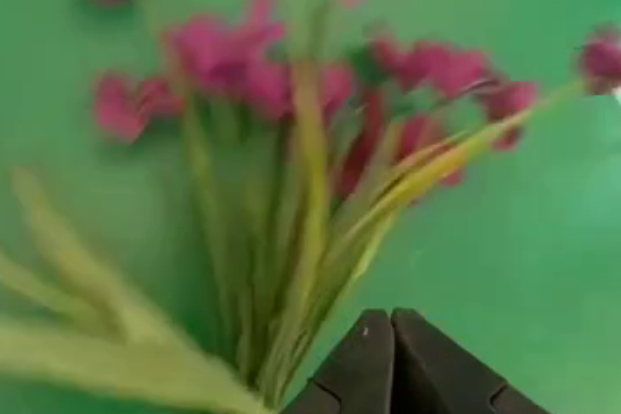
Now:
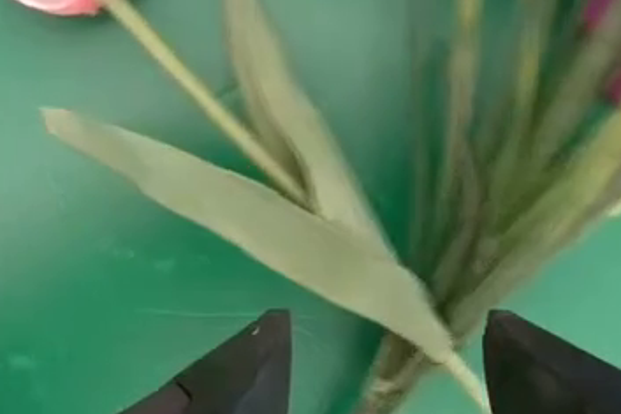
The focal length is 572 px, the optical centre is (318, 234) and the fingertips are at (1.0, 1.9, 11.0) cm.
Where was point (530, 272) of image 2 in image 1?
[310, 330]
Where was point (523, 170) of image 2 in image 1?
[271, 262]
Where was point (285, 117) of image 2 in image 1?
[88, 277]
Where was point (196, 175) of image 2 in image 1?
[25, 338]
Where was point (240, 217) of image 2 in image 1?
[70, 358]
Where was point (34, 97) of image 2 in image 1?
out of view
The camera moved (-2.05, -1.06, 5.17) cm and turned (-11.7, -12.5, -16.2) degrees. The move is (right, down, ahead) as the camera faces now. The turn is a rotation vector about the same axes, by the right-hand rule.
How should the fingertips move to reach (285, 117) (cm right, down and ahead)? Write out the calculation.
In image 1: (88, 277)
Lens distortion: small
With the camera's turn undone = (88, 277) rotated by (11.7, 12.5, 16.2) degrees = (233, 116)
Disparity in x = 233 - 285 = -52 px
Pixels from centre = 233 - 318 = -85 px
Depth = (focal length * move right - pixels from centre * move ahead) / disparity = (572 * (-2.05) - (-85) * 5.17) / (-52) = (-1172.6 - (-439.45)) / (-52) = -733.15 / (-52) = 14.1 cm
Right of the camera = (x - centre x) * depth / focal length = (285 - 318) * 14.1 / 572 = -0.8 cm
Down from the camera = (y - centre y) * depth / focal length = (117 - 234) * 14.1 / 572 = -2.9 cm
From the fingertips = (right, down, depth) - fingertips = (-0.8, -2.9, 14.1) - (1.0, 1.9, 11.0) = (-1.8, -4.8, 3.1) cm
Between the fingers? no
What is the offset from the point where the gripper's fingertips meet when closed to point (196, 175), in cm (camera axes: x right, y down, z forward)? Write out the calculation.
In image 1: (25, 338)
Lens distortion: small
With the camera's turn undone = (25, 338) rotated by (11.7, 12.5, 16.2) degrees = (168, 156)
Disparity in x = 168 - 196 = -28 px
Pixels from centre = 168 - 318 = -150 px
Depth = (focal length * move right - pixels from centre * move ahead) / disparity = (572 * (-2.05) - (-150) * 5.17) / (-28) = (-1172.6 - (-775.5)) / (-28) = -397.1 / (-28) = 14.2 cm
Right of the camera = (x - centre x) * depth / focal length = (196 - 318) * 14.2 / 572 = -3.0 cm
Down from the camera = (y - centre y) * depth / focal length = (175 - 234) * 14.2 / 572 = -1.5 cm
From the fingertips = (right, down, depth) - fingertips = (-3.0, -1.5, 14.2) - (1.0, 1.9, 11.0) = (-4.0, -3.4, 3.2) cm
Between the fingers? no
